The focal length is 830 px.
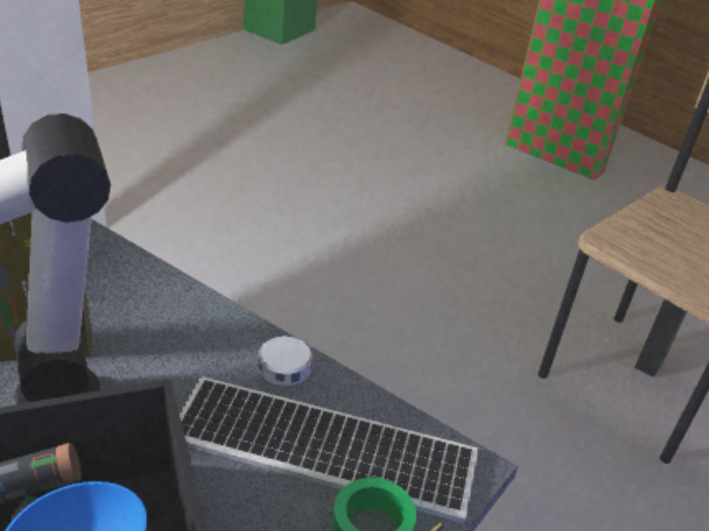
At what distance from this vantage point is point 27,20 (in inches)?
83.08

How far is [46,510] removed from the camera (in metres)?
0.901

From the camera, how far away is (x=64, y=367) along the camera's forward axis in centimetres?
110.9

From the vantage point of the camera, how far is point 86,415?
1.020 metres

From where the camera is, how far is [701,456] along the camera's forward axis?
212.7cm

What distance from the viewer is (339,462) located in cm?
115.7

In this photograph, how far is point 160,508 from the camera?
3.551ft

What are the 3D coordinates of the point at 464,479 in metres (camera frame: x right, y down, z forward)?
(0.154, 0.300, 1.156)

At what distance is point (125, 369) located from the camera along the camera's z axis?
1.285 metres

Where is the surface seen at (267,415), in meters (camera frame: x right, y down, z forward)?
(-0.129, 0.223, 1.219)

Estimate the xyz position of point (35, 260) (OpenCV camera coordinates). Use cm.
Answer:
(-40.2, -0.6, 103.3)

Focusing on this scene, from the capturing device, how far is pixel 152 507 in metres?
1.083

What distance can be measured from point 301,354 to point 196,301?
0.244 m
